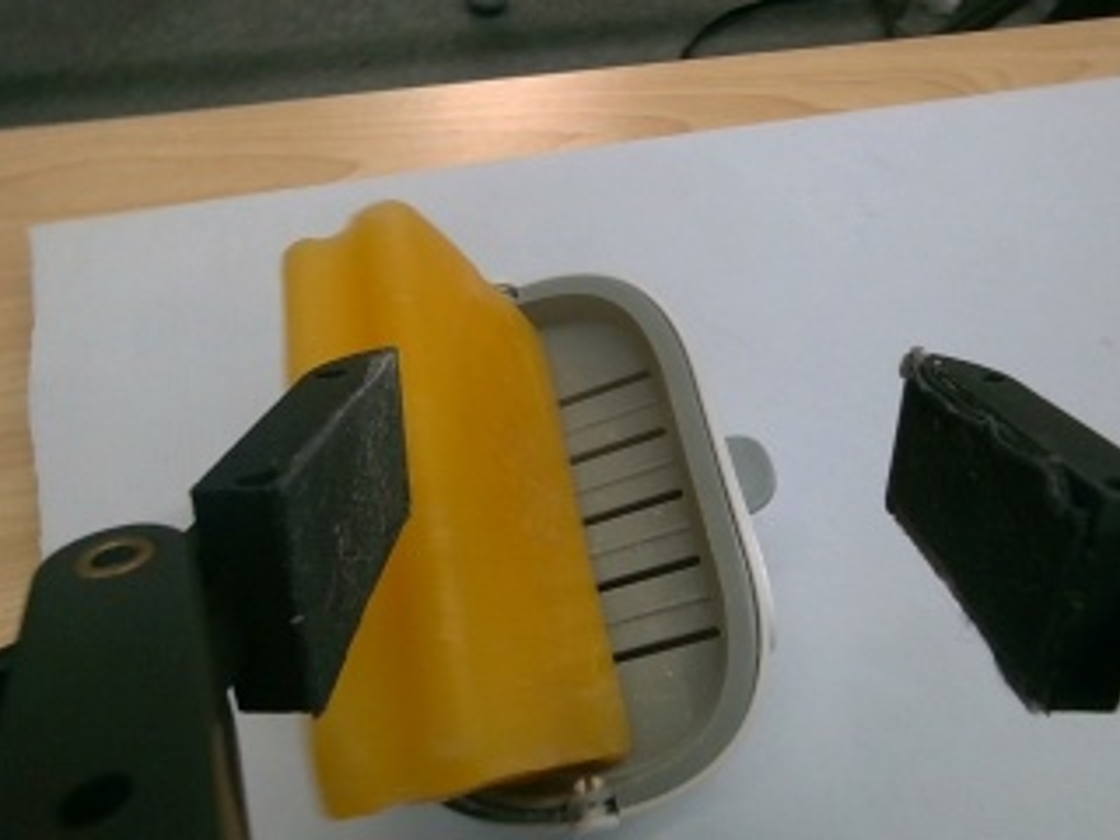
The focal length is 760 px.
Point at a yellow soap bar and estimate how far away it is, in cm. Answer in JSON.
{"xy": [474, 705], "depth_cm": 12.2}
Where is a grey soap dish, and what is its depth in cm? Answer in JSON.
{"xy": [670, 481], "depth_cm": 19.1}
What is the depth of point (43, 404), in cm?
21.4
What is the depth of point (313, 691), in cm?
7.7
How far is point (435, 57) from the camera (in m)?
1.086
